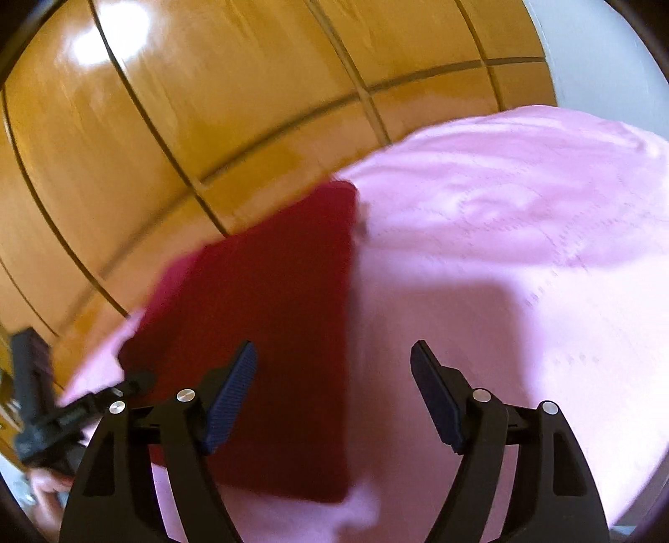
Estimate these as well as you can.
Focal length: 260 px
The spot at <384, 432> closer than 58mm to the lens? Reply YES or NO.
NO
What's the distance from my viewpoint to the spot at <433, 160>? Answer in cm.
35.4cm.
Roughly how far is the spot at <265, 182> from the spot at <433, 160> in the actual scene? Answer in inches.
I get 12.3in.
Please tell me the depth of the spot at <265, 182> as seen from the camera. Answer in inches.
Maybe 18.3in.
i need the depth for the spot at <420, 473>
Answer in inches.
Maybe 4.0in.
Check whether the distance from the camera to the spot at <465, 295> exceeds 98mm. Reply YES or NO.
YES
